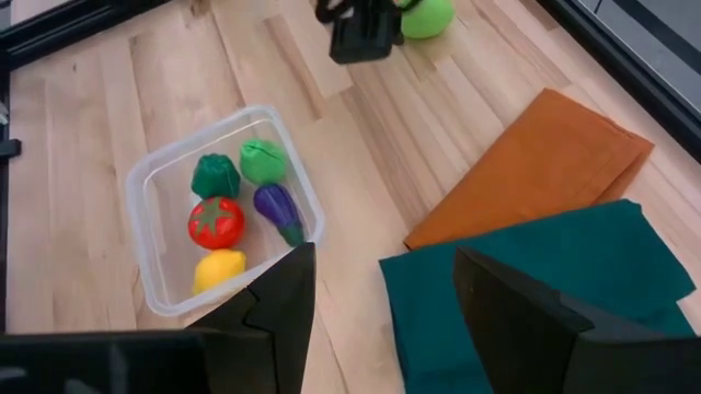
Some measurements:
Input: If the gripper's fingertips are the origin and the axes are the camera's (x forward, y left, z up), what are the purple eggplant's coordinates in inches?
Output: (9.6, 3.1, 0.3)
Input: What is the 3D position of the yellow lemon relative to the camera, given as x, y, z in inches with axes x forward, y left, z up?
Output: (13.0, 4.6, -2.5)
